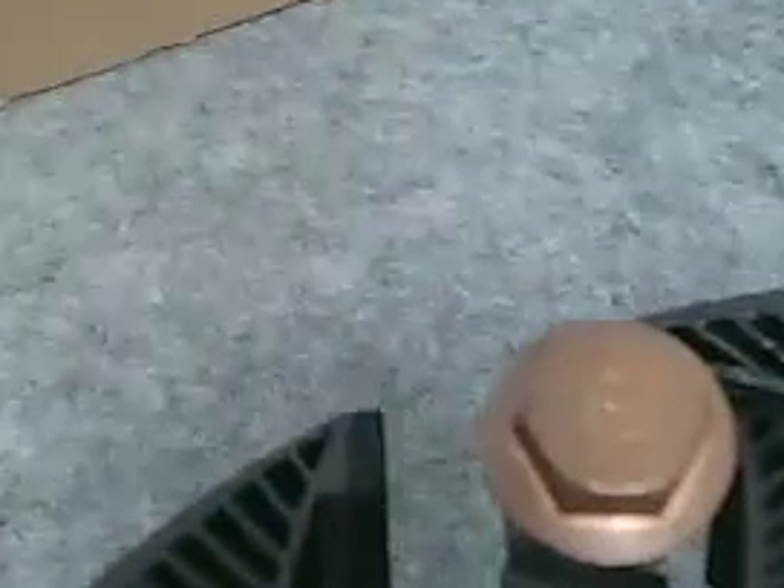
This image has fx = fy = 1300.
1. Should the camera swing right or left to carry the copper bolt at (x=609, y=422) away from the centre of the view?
Left.
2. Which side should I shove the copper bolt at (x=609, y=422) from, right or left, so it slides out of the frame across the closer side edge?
Left.
